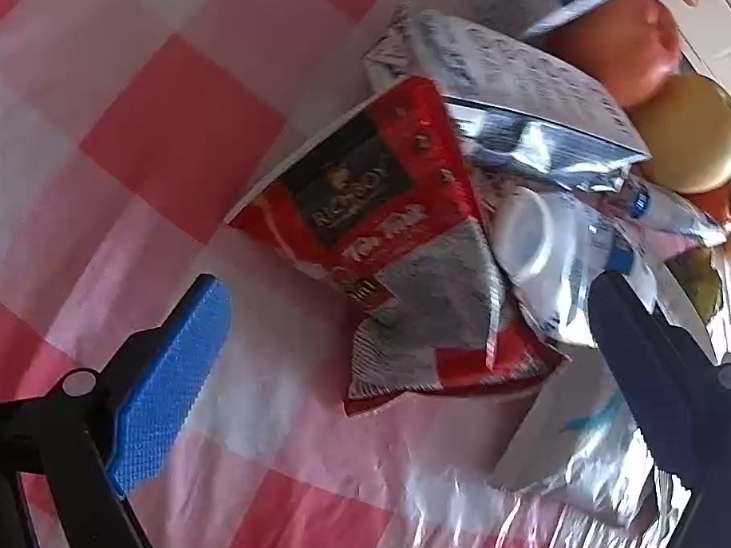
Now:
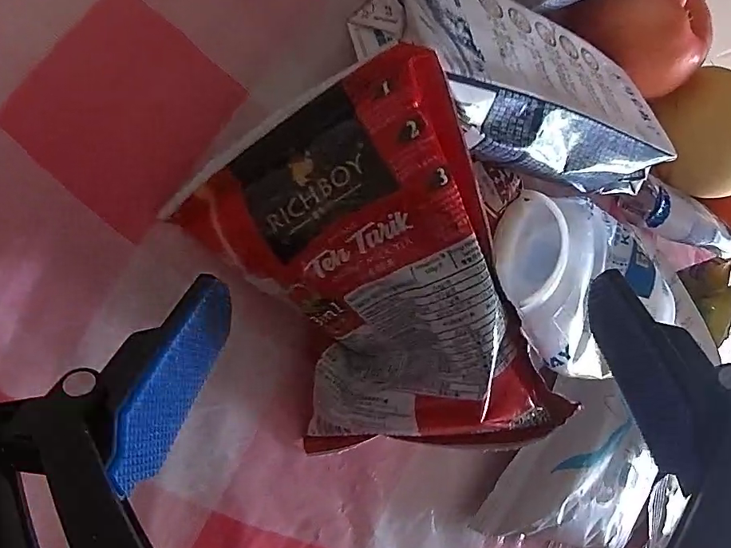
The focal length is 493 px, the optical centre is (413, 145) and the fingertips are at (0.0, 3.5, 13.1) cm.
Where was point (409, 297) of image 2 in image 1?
[427, 271]
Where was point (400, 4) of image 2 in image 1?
[406, 43]
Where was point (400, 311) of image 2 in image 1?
[420, 283]
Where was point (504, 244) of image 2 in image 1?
[502, 232]
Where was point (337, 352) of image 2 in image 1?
[370, 324]
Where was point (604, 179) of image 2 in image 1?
[584, 177]
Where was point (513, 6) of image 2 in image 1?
[499, 37]
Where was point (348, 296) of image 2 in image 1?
[378, 274]
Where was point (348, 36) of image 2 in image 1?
[364, 70]
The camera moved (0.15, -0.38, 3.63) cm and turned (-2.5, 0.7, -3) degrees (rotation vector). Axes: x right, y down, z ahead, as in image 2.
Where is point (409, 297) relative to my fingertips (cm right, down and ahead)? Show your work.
Same point in image 1: (427, 271)
Lens distortion: small
Without the rotation = (427, 271) rotated by (2.5, -0.7, 3) degrees = (415, 249)
Shift in y = 249 - 297 = -48 px
Pixels from centre = 249 - 145 = 104 px
Depth = (focal length · move down - pixels from centre · move ahead) / shift = (493 · (-0.38) - 104 · 3.63) / (-48) = (-187.34 - 377.52) / (-48) = -564.86 / (-48) = 11.8 cm
Right of the camera ≈ -0.1 cm
Down from the camera ≈ 3.8 cm
From the fingertips = (right, down, depth) - fingertips = (-0.1, 3.8, 11.8) - (0.0, 3.5, 13.1) = (-0.1, 0.3, -1.3) cm
Between the fingers? yes
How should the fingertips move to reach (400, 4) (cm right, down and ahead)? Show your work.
Same point in image 1: (406, 43)
Lens distortion: too large to triangulate
Depth ≈ 13.8 cm
Right of the camera ≈ -0.4 cm
Down from the camera ≈ -4.1 cm
From the fingertips = (right, down, depth) - fingertips = (-0.4, -4.1, 13.8) - (0.0, 3.5, 13.1) = (-0.4, -7.6, 0.7) cm
Between the fingers? no
